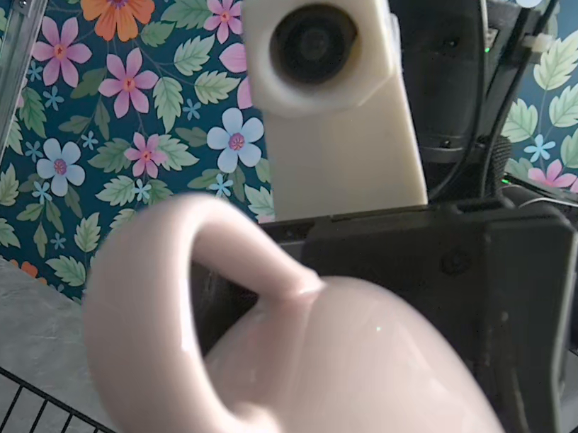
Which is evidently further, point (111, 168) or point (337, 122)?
point (111, 168)

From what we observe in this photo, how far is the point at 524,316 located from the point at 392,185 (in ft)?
0.190

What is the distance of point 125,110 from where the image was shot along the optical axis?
2.477ft

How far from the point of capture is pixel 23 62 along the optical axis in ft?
2.407

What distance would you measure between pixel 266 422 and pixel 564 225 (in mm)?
106

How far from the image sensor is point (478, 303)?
137mm

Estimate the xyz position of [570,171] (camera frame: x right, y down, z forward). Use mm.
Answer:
(366, -46, 759)

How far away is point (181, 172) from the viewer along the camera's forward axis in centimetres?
76.8

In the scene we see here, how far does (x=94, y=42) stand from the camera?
2.431ft

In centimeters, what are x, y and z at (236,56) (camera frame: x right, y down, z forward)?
(-8.6, -21.5, 74.2)

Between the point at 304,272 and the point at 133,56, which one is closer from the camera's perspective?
the point at 304,272

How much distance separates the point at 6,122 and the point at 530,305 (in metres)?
0.830

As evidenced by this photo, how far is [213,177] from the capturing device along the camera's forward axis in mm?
770

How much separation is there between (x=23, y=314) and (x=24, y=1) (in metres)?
0.442

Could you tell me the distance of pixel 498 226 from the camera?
144 mm

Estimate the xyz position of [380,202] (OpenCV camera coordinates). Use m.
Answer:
(0.028, -0.003, 0.170)

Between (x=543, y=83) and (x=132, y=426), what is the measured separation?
0.784 m

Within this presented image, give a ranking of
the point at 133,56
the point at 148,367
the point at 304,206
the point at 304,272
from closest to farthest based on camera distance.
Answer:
the point at 148,367 → the point at 304,272 → the point at 304,206 → the point at 133,56

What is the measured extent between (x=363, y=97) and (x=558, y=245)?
0.060 metres

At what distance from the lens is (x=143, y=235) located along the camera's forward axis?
0.060 metres

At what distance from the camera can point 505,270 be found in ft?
0.438

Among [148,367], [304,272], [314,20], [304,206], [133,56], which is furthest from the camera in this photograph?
[133,56]

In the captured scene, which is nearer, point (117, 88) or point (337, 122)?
point (337, 122)
